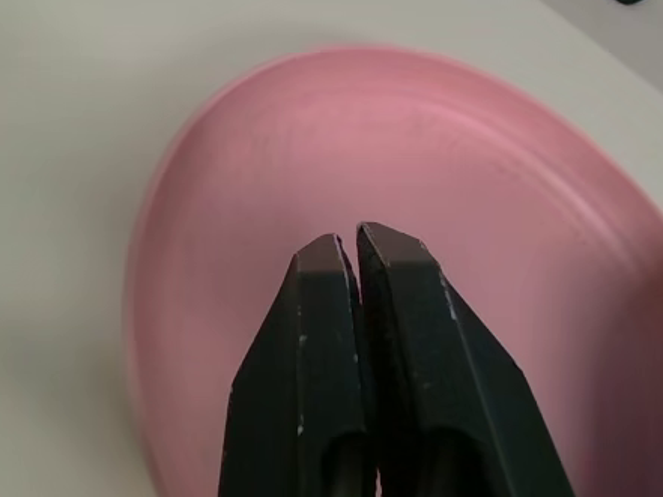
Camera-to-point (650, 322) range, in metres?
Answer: Roughly 0.227 metres.
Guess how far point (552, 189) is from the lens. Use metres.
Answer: Roughly 0.246 metres.
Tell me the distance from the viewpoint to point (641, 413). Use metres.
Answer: Roughly 0.206 metres.
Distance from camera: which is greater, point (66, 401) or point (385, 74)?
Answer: Point (385, 74).
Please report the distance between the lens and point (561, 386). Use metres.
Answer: Roughly 0.201 metres.
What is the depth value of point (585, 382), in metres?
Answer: Roughly 0.206 metres.
